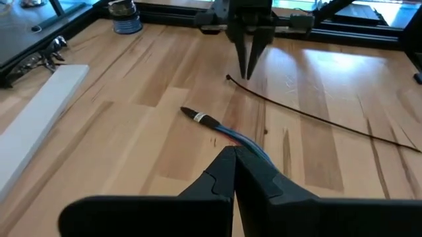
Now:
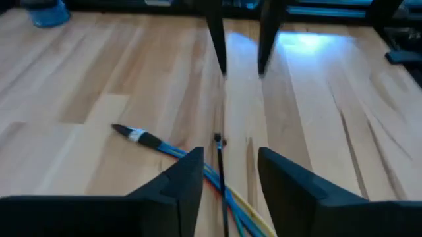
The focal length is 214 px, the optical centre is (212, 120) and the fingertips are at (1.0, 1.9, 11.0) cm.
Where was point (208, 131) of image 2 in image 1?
[253, 121]
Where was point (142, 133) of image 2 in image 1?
[204, 115]
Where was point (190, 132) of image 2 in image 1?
[238, 120]
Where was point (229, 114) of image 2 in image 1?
[270, 111]
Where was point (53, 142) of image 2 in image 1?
[133, 117]
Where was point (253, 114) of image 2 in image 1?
[290, 113]
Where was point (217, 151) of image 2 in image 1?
[260, 137]
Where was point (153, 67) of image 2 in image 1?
[208, 70]
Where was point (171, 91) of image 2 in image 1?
[223, 88]
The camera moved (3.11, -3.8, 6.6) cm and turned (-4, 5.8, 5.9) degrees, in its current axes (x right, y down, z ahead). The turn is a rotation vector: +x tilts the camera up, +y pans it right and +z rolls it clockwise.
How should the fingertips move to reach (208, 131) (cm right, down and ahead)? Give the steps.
Same point in image 1: (253, 121)
Lens distortion: small
Corrected for the turn = (253, 121) rotated by (4, -5.8, -5.9) degrees = (230, 103)
Parallax in y = 103 - 131 = -28 px
Pixels from centre = 103 - 120 = -17 px
Depth = (focal length * move down - pixels from centre * move ahead) / parallax = (214 * (-3.8) - (-17) * 6.6) / (-28) = (-813.2 - (-112.2)) / (-28) = -701 / (-28) = 25.0 cm
Right of the camera = (x - centre x) * depth / focal length = (208 - 212) * 25.0 / 214 = -0.5 cm
Down from the camera = (y - centre y) * depth / focal length = (131 - 120) * 25.0 / 214 = 1.3 cm
Offset = (right, down, depth) - fingertips = (-0.5, 1.3, 25.0) - (1.0, 1.9, 11.0) = (-1.5, -0.6, 14.0) cm
Would closing now pinch that exact spot? no
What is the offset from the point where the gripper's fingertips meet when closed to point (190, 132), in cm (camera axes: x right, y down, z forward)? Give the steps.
Same point in image 1: (238, 120)
Lens distortion: small
Corrected for the turn = (238, 120) rotated by (4, -5.8, -5.9) degrees = (215, 104)
Parallax in y = 104 - 132 = -28 px
Pixels from centre = 104 - 120 = -16 px
Depth = (focal length * move down - pixels from centre * move ahead) / parallax = (214 * (-3.8) - (-16) * 6.6) / (-28) = (-813.2 - (-105.6)) / (-28) = -707.6 / (-28) = 25.3 cm
Right of the camera = (x - centre x) * depth / focal length = (190 - 212) * 25.3 / 214 = -2.6 cm
Down from the camera = (y - centre y) * depth / focal length = (132 - 120) * 25.3 / 214 = 1.4 cm
Offset = (right, down, depth) - fingertips = (-2.6, 1.4, 25.3) - (1.0, 1.9, 11.0) = (-3.6, -0.5, 14.3) cm
Would closing now pinch that exact spot? no
